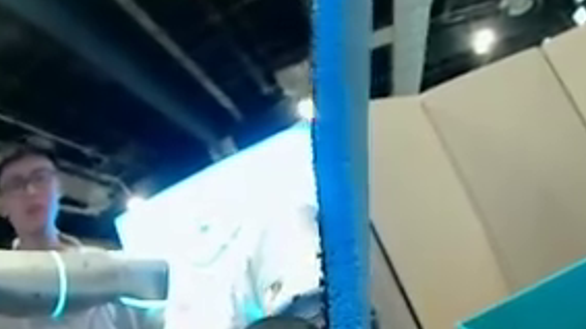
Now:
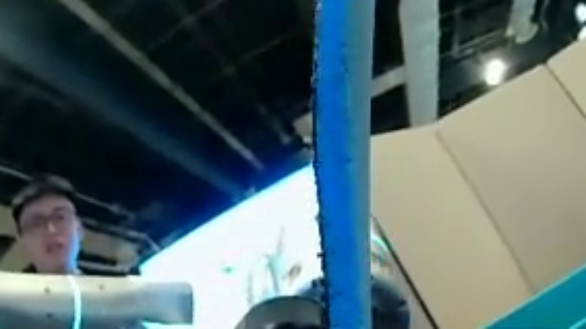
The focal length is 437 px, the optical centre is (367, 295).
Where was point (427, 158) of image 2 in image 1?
[411, 129]
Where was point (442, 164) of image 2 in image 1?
[425, 137]
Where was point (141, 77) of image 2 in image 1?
[127, 21]
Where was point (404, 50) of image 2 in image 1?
[395, 11]
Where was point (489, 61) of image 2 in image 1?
[479, 29]
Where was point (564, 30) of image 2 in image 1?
[559, 7]
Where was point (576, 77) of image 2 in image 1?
[570, 64]
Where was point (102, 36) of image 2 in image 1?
out of view
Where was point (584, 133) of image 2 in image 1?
[571, 118]
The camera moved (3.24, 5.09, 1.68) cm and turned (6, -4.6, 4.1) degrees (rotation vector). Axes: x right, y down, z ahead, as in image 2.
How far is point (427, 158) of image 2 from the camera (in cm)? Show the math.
Same point in image 1: (411, 129)
Lens distortion: too large to triangulate
Estimated depth: about 222.7 cm
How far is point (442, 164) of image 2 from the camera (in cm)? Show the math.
Same point in image 1: (425, 137)
Lens distortion: too large to triangulate
Estimated depth: about 225.4 cm
